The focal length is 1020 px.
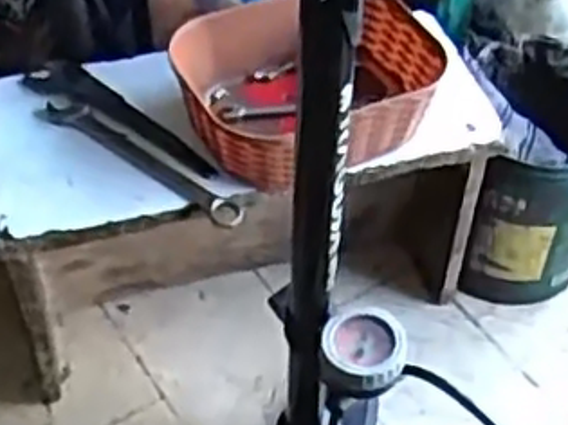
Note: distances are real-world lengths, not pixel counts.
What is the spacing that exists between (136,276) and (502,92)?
40.2 centimetres

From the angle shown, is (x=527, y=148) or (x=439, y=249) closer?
(x=527, y=148)

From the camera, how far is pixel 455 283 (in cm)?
103.1

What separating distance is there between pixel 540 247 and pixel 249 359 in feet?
0.999

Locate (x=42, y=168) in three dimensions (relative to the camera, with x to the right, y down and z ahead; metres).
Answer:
(-0.194, -0.036, 0.838)

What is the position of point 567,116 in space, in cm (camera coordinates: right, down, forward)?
(27.9, -9.5, 99.3)

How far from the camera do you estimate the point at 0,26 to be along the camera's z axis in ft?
3.279

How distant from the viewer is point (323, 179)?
694 mm

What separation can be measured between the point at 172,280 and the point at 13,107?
0.240m

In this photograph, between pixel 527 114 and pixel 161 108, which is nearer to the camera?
pixel 161 108

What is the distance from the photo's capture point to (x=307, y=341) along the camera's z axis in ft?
2.452

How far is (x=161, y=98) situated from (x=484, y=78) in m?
0.310

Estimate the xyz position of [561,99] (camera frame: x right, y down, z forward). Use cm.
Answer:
(27.4, -11.1, 99.4)

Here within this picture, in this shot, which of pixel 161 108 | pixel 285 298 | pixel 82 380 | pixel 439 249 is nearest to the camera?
pixel 285 298

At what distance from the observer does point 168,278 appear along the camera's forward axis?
1.027m

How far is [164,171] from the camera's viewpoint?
841 millimetres

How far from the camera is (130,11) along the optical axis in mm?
925

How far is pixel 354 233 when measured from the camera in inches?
41.95

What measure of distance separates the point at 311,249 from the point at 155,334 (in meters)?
0.352

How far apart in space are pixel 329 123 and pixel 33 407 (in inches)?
18.32

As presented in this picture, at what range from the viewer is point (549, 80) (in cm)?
99.2

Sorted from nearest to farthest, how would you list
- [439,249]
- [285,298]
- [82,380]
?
[285,298] < [82,380] < [439,249]

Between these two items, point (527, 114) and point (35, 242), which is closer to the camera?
point (35, 242)
